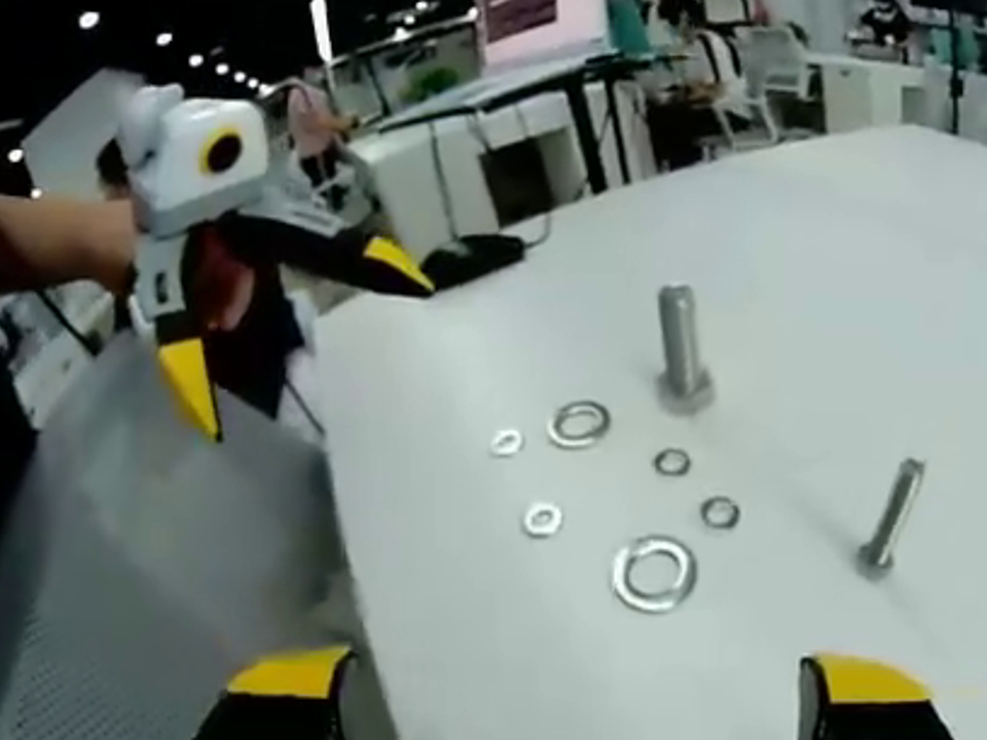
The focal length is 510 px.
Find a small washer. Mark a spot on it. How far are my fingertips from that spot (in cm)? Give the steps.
Where the fingertips would meet: pixel (570, 673), depth: about 12.5 cm
Small washer: pixel (581, 421), depth: about 28.8 cm
Ahead = object depth - fingertip depth = 28.8 - 12.5 = 16.3 cm
Right of the fingertips: about 1.1 cm
Down from the fingertips: about -7.1 cm
Distance = sqrt(ahead^2 + right^2 + down^2) = sqrt(16.3^2 + 1.1^2 + (-7.1)^2) = 17.8 cm
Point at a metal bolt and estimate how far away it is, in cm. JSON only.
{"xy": [879, 550], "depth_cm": 17.1}
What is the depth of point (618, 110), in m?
1.742
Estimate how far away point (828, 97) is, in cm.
231.2
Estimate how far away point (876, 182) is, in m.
0.485
